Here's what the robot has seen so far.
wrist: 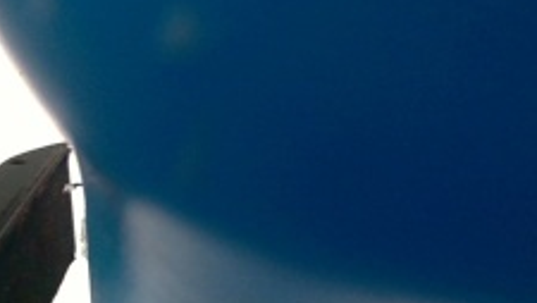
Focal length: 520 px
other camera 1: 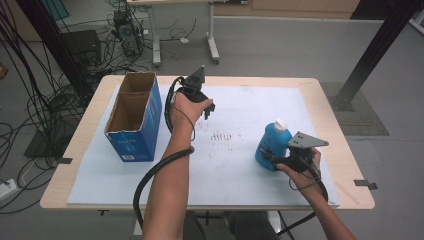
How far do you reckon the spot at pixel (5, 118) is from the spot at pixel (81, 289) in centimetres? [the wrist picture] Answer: 9.6 cm
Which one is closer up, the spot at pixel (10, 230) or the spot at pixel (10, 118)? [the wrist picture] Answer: The spot at pixel (10, 230)
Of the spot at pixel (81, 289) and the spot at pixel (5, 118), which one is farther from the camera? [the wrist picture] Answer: The spot at pixel (5, 118)
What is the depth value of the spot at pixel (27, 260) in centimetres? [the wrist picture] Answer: 7.5 cm
